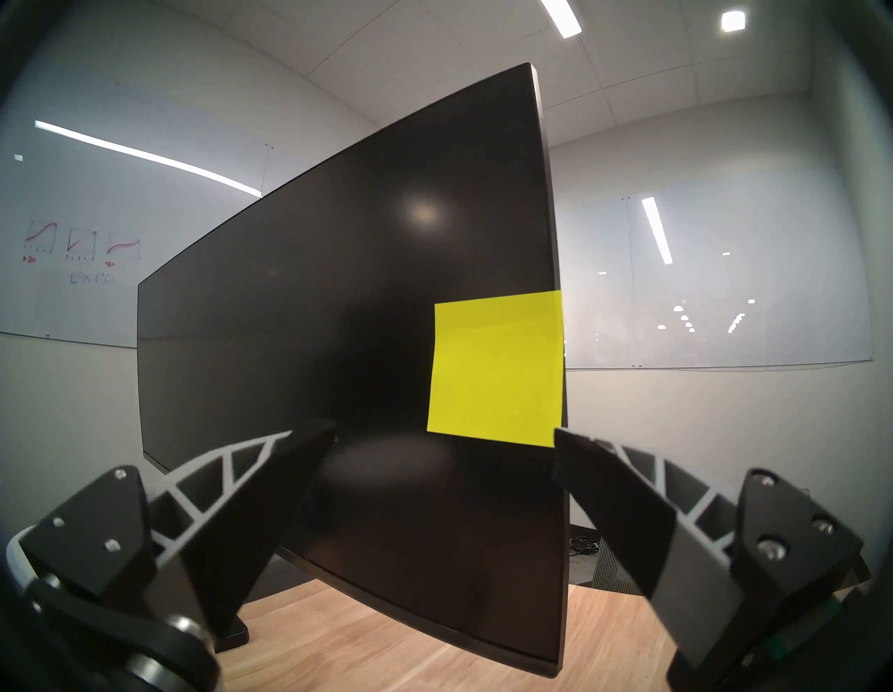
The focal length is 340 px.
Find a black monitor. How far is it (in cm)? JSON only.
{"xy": [295, 313], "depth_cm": 28.2}
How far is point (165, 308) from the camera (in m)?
0.490
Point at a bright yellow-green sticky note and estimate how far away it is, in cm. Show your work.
Position in the image: (497, 376)
Opposite edges: (493, 439), (502, 297)
Apparent span = sqrt((502 - 493)^2 + (439 - 297)^2) = 142 px
Actual span: about 7.5 cm
Distance = focal length * actual span / apparent span = 340 * 7.5 / 142 = 18.0 cm
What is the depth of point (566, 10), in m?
1.375
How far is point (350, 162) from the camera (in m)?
0.249
